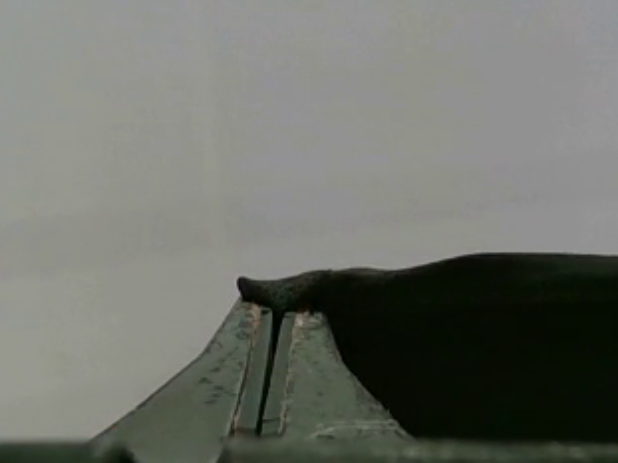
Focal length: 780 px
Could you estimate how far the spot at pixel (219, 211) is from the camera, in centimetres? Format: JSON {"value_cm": 79.5}
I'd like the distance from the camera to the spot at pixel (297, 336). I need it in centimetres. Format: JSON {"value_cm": 11.8}
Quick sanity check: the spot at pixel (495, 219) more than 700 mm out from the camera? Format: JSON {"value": true}
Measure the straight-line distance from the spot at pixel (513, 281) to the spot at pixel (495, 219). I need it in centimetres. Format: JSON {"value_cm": 66.2}
